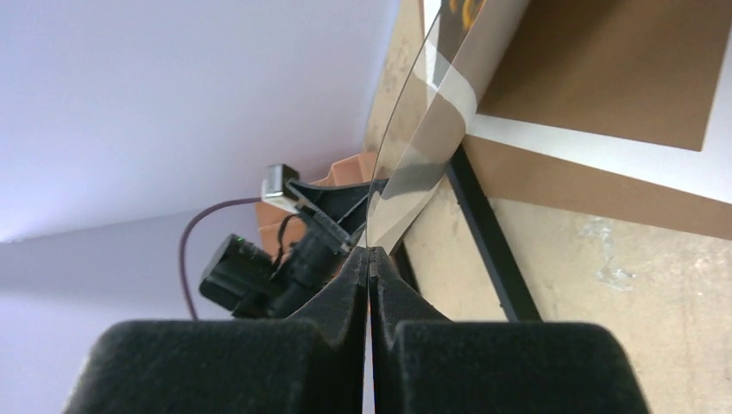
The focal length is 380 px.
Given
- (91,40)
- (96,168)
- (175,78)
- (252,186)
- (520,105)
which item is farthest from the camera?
(252,186)

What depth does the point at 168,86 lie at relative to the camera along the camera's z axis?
2.068ft

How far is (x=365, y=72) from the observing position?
730mm

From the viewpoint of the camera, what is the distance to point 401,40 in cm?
56.9

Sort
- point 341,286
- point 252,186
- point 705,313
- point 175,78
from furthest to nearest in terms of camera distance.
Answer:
1. point 252,186
2. point 175,78
3. point 705,313
4. point 341,286

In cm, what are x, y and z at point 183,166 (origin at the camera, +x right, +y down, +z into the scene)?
(-43.2, -10.8, 84.8)

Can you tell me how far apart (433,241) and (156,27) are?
51.4 centimetres

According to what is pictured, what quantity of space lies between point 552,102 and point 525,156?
5.9 cm

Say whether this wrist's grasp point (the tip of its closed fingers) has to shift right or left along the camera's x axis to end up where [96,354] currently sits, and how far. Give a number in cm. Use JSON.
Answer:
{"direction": "left", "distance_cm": 2.3}

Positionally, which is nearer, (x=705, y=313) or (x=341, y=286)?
(x=341, y=286)

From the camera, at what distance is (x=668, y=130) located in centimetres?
22.6

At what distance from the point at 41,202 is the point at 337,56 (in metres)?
0.744

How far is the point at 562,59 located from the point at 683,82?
0.095 meters

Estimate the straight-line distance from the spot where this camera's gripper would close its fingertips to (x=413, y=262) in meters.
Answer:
0.560

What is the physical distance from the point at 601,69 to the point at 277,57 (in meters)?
0.523

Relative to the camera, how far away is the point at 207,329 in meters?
0.033

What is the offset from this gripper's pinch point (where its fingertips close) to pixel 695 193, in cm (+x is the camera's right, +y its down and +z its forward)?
(19.2, -2.7, 6.9)

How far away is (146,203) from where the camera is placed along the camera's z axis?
0.957m

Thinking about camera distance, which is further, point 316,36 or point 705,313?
point 316,36

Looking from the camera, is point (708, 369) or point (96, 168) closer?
point (708, 369)

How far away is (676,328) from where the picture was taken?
246 millimetres

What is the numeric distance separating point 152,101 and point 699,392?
0.790 m

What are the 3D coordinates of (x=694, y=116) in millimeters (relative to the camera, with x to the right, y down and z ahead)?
(184, -56, 212)

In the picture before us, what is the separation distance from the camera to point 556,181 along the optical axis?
0.322 metres

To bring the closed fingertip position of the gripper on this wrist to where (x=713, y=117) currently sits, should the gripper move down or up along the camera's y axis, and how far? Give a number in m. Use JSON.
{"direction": "up", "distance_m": 0.068}

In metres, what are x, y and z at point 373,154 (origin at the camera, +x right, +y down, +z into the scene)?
(0.000, -0.124, 0.795)

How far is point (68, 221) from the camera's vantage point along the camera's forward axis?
0.930m
